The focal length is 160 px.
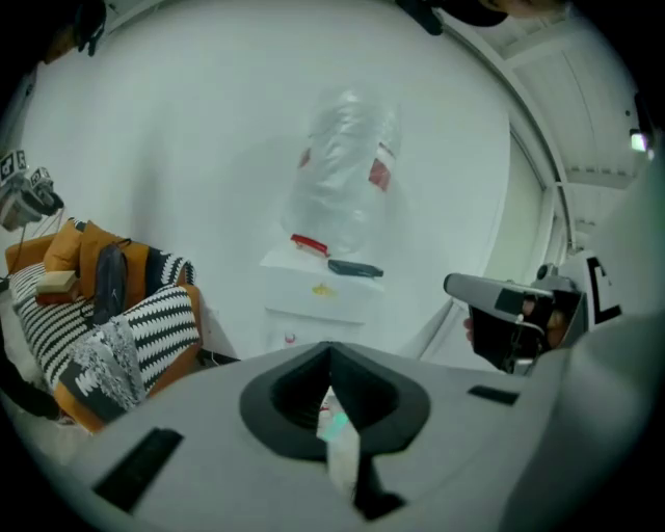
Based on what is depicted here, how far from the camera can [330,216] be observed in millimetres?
350

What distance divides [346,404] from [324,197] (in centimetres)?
35.3

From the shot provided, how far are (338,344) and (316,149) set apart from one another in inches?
14.97

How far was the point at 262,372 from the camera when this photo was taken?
65 mm

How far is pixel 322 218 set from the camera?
352mm

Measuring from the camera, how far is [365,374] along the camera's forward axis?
0.070 m

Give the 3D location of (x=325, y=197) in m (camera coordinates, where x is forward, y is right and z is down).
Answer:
(0.334, -0.016, -0.155)

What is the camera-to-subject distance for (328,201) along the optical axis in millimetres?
337

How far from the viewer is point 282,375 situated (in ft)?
0.210

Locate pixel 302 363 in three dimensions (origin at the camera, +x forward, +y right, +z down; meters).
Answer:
(0.078, -0.016, 0.053)

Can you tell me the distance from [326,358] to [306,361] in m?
0.021

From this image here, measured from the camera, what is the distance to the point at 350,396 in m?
0.080

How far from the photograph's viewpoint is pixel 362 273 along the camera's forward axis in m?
0.360

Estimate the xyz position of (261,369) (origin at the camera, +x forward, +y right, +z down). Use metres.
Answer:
(0.067, -0.036, 0.052)

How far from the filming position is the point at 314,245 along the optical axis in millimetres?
358
